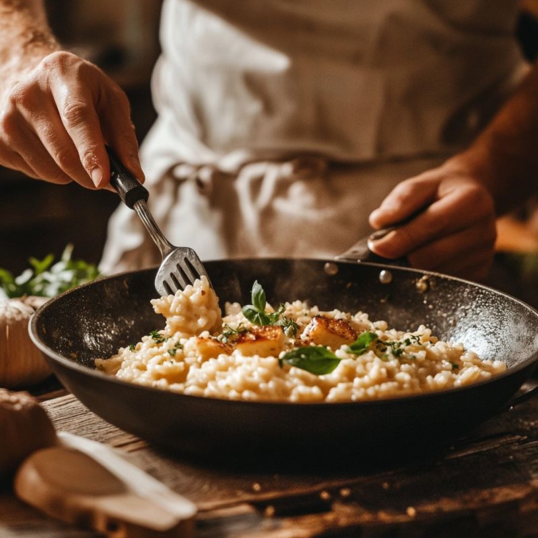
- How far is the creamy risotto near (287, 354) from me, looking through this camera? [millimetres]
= 669
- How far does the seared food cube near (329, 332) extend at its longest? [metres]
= 0.034
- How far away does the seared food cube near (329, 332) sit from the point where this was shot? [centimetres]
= 71.7
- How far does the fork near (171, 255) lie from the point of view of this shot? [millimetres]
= 784
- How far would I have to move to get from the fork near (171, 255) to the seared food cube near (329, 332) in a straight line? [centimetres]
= 13.4
